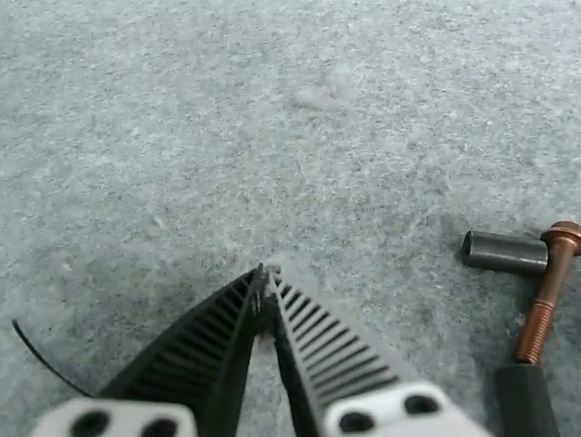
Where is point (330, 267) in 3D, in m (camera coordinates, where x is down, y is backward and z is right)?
(0.026, -0.217, 0.021)

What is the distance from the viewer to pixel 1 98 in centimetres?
33.5

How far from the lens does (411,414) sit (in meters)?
0.077

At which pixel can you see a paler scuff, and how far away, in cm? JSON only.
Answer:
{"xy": [319, 88], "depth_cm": 30.8}

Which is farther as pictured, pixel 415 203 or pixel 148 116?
pixel 148 116

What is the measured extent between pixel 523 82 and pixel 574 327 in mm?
180

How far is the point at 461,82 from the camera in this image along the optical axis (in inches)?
11.72

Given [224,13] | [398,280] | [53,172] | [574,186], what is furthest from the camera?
[224,13]

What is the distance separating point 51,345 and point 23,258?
6.2 centimetres

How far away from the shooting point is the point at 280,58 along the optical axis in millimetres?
334

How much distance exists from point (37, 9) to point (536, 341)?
508 millimetres

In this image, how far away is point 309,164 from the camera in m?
0.263

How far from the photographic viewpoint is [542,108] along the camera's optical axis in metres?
0.275

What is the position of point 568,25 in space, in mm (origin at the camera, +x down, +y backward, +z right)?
(-152, -330, 220)

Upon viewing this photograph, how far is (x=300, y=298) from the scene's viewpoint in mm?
116

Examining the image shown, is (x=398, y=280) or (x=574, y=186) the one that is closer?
(x=398, y=280)

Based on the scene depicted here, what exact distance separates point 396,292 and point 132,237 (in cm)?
14.9

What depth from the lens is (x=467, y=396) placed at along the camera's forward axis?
0.175m
